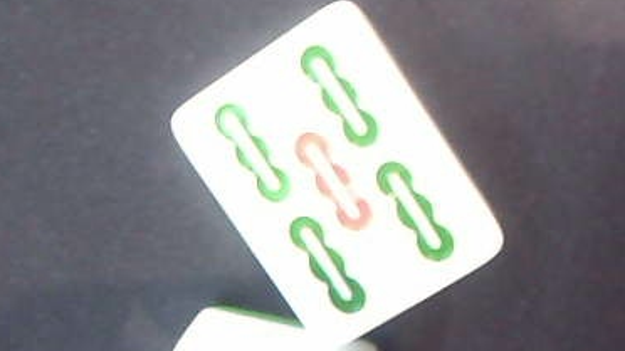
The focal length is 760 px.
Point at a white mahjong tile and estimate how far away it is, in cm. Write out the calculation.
Location: (315, 145)
Edges: (256, 56), (416, 302)
Size in pixels = √((416 - 256)² + (302 - 56)²) = 293 px
Real size ≈ 4.4 cm
Distance = focal length × real size / size in pixels = 760 × 4.4 / 293 = 11.4 cm
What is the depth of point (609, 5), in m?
0.125
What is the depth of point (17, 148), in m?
0.142
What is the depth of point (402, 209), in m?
0.113
